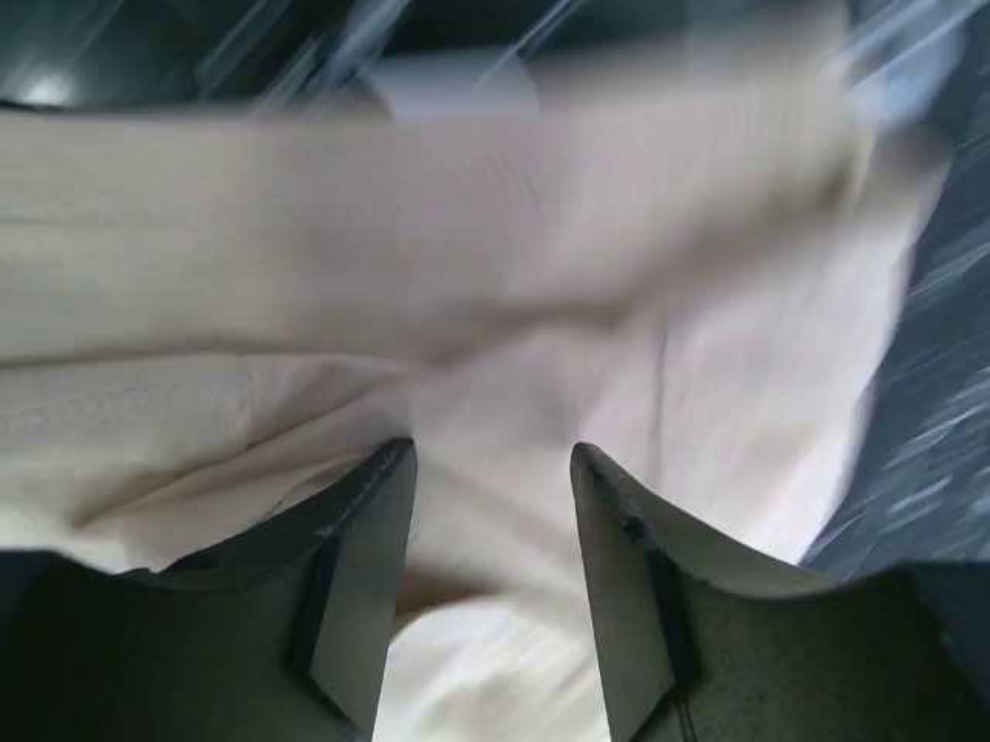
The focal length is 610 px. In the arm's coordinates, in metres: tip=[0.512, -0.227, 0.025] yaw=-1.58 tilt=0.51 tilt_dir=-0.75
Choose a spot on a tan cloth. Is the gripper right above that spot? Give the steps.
Tan cloth: at (511, 309)
Spot straight below the gripper: (482, 442)
Offset right in the picture ≈ 0.008 m
Offset up in the picture ≈ 0.034 m
Picture right, in the arm's axes = (cos(yaw), sin(yaw)) = (cos(-1.58), sin(-1.58)) = (-0.009, -1.000)
Picture up, in the arm's axes = (-sin(yaw), cos(yaw)) = (1.000, -0.009)
Move = offset right × picture right + offset up × picture up = 0.008 × (-0.009, -1.000) + 0.034 × (1.000, -0.009) = (0.034, -0.008) m
Goal = tip + move = (0.512, -0.227) + (0.034, -0.008) = (0.546, -0.235) m
Distance to move = √(0.034² + (-0.008)²) = 0.035 m
Lined up (within 0.02 m)? 0.035 ≥ 0.02, so no
